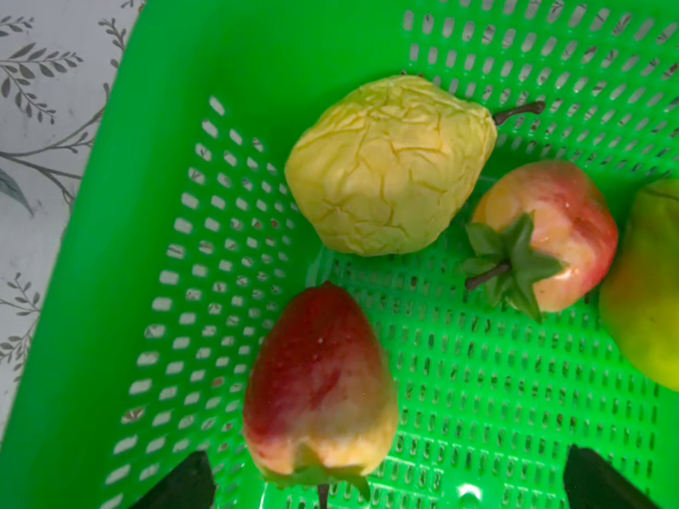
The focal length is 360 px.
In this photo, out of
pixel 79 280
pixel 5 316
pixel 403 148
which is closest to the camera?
pixel 79 280

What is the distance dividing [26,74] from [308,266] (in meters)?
0.186

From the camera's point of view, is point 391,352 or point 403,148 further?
point 391,352

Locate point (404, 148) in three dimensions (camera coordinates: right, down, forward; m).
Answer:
(0.023, -0.033, 0.121)

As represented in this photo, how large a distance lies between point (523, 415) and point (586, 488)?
0.303 ft

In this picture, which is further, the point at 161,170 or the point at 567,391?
the point at 567,391

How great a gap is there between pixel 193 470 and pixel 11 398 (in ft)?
0.550

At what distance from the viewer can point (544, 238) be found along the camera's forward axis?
126 millimetres

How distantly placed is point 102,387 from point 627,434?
0.211 meters

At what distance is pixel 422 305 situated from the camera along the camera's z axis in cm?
17.6

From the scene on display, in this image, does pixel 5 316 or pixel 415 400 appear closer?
pixel 415 400

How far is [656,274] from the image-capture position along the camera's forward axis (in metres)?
0.120

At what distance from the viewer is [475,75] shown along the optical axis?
0.138 metres

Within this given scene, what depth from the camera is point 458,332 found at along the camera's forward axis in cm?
17.2

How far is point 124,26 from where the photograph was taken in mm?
223

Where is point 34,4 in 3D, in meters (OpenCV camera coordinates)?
(-0.166, -0.130, 0.231)

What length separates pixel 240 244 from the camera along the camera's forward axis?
14.1 cm

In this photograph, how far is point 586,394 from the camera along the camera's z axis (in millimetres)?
159

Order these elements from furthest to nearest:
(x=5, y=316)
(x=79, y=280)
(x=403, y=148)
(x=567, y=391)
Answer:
(x=5, y=316) → (x=567, y=391) → (x=403, y=148) → (x=79, y=280)

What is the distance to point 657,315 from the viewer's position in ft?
0.378

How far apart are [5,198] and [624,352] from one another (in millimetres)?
304

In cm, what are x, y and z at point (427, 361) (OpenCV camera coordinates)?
(4.4, 5.0, 17.4)
